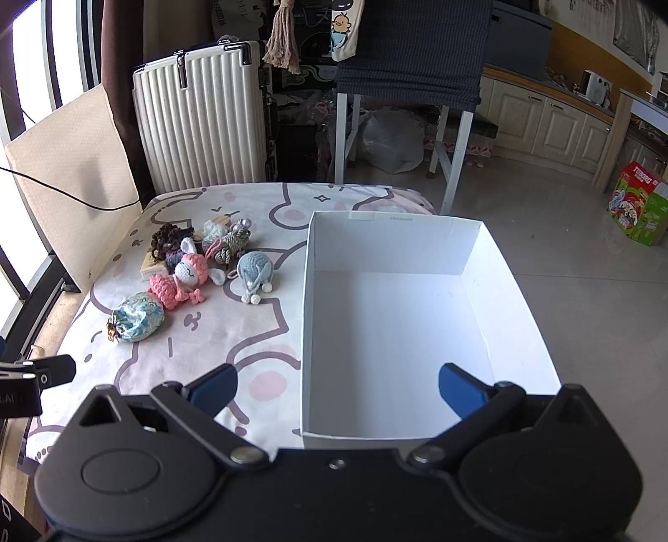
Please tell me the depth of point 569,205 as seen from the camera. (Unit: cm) About 118.1 cm.
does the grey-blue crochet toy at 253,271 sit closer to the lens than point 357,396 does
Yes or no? no
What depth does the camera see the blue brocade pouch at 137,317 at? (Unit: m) About 0.403 m.
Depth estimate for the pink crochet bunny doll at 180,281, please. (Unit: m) About 0.457 m.
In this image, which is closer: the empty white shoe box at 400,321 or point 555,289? Pretty sure it's the empty white shoe box at 400,321.
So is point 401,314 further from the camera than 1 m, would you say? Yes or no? no
